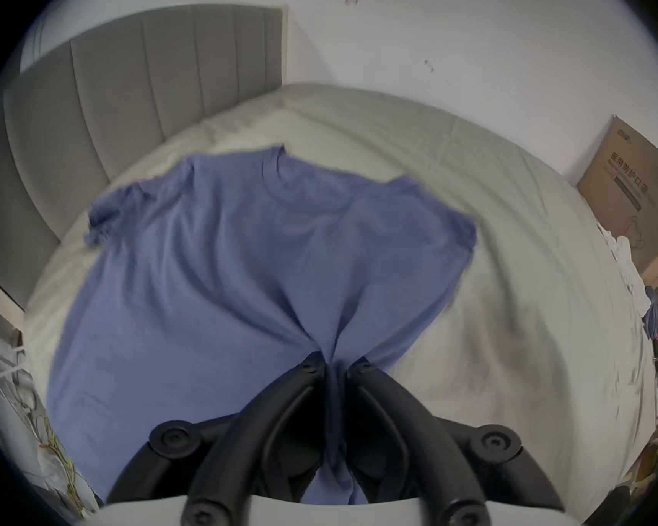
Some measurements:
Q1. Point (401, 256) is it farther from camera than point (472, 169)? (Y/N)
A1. N.

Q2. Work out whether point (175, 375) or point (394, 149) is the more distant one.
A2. It would be point (394, 149).

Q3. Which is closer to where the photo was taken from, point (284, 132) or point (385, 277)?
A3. Point (385, 277).

